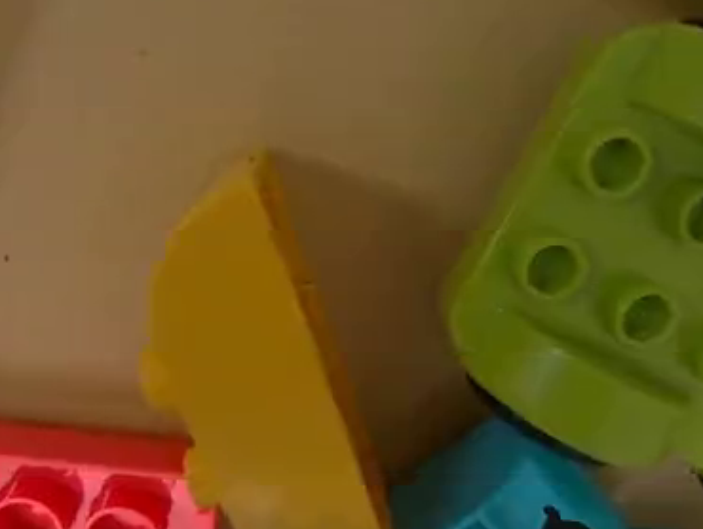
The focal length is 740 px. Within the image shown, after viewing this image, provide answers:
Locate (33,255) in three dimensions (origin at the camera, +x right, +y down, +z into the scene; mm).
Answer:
(-52, -1, 119)

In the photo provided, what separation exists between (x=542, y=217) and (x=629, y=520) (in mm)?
73

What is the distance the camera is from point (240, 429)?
0.320ft

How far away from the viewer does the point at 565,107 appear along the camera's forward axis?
10.6cm

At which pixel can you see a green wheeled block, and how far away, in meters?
(698, 252), 0.104 meters

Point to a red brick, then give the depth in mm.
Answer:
(23,501), 118 mm

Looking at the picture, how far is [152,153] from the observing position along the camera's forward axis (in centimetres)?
11.7

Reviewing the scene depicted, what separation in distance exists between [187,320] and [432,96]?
0.175 ft

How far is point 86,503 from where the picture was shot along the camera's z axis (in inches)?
4.83

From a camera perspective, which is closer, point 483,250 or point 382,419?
point 483,250

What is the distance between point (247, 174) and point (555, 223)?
1.69 inches

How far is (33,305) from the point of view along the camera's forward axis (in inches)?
4.78

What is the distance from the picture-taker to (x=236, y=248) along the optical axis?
0.092 meters

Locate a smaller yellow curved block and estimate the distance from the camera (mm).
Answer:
(270, 406), 97 mm

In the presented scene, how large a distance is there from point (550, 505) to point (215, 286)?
0.065 metres

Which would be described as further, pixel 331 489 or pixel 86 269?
pixel 86 269

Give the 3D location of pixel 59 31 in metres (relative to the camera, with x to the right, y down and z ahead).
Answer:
(-0.043, -0.035, 0.110)

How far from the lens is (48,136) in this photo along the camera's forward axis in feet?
0.376

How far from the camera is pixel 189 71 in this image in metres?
0.114
